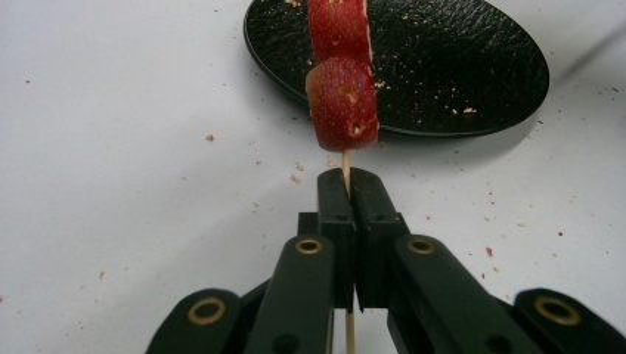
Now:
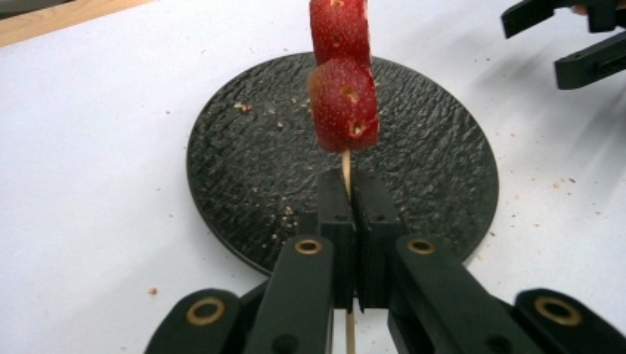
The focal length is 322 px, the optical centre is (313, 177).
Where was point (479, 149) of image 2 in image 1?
[525, 47]
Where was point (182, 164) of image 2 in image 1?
[232, 48]
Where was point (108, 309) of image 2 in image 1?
[166, 148]
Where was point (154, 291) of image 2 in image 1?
[211, 138]
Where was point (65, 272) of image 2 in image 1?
[122, 118]
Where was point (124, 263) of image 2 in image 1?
[180, 116]
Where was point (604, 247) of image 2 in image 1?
out of view
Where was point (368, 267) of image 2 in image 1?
on the gripper
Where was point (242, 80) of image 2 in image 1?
out of view
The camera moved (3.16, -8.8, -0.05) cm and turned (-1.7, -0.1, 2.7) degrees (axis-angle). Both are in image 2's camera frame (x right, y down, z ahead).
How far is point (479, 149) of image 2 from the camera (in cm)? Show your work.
Match in image 1: (525, 47)
Lens distortion: small
Corrected for the turn = (525, 47) rotated by (1.7, 0.1, -2.7) degrees = (522, 26)
Disparity in y = 26 - 149 = -123 px
Pixels from centre = 26 - 177 = -151 px
Depth = (focal length × move down - pixels from centre × move ahead) / disparity = (322 × (-8.8) - (-151) × (-0.05)) / (-123) = (-2833.6 - 7.55) / (-123) = -2841.15 / (-123) = 23.1 cm
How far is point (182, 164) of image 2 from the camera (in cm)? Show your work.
Match in image 1: (232, 48)
Lens distortion: small
Corrected for the turn = (232, 48) rotated by (1.7, 0.1, -2.7) degrees = (225, 41)
Disparity in y = 41 - 164 = -123 px
Pixels from centre = 41 - 177 = -136 px
Depth = (focal length × move down - pixels from centre × move ahead) / disparity = (322 × (-8.8) - (-136) × (-0.05)) / (-123) = (-2833.6 - 6.8) / (-123) = -2840.4 / (-123) = 23.1 cm
